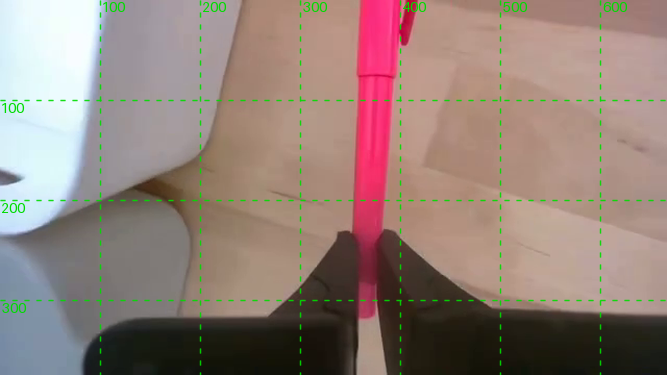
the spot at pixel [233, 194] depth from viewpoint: 16 centimeters
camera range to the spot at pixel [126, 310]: 12 centimeters
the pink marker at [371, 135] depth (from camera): 12 centimeters
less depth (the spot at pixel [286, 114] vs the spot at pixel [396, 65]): The spot at pixel [396, 65]
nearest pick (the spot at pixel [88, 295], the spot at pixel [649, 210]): The spot at pixel [88, 295]
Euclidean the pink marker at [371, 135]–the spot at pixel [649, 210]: 13 centimeters
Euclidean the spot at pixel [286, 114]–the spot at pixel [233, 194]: 5 centimeters
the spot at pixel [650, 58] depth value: 13 centimeters
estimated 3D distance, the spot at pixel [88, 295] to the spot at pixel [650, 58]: 22 centimeters
